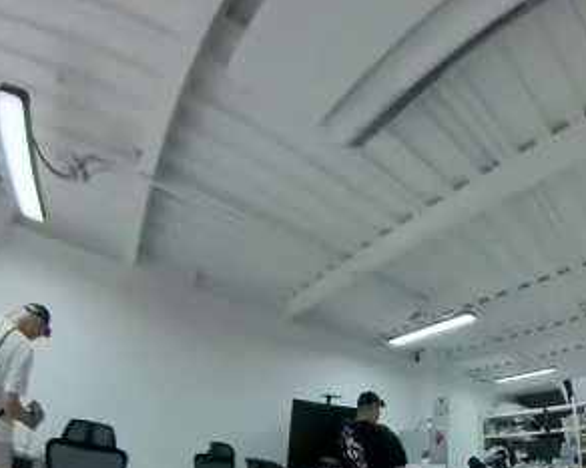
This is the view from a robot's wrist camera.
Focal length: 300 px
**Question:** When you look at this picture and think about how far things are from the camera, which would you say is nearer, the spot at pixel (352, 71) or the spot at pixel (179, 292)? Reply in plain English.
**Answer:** Between the spot at pixel (352, 71) and the spot at pixel (179, 292), the lens is nearest to the spot at pixel (352, 71).

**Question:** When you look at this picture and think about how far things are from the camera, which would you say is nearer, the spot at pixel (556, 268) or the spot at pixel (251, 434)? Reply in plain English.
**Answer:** Between the spot at pixel (556, 268) and the spot at pixel (251, 434), the lens is nearest to the spot at pixel (556, 268).

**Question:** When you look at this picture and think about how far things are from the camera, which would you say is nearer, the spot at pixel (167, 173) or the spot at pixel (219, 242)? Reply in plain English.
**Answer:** Between the spot at pixel (167, 173) and the spot at pixel (219, 242), the lens is nearest to the spot at pixel (167, 173).

